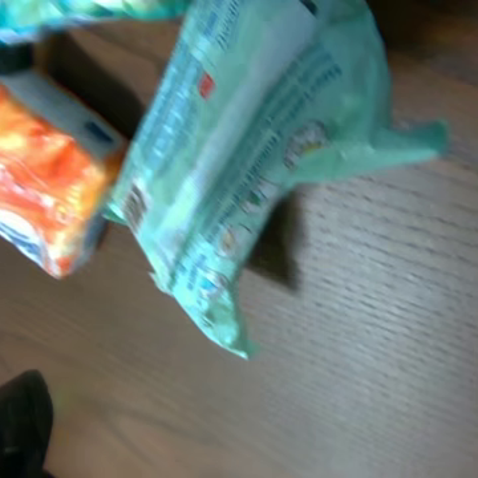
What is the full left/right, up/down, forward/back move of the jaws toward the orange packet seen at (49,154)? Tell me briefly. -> Shift 0.074 m to the left, 0.034 m up and 0.079 m forward.
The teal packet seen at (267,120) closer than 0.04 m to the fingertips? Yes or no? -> No.
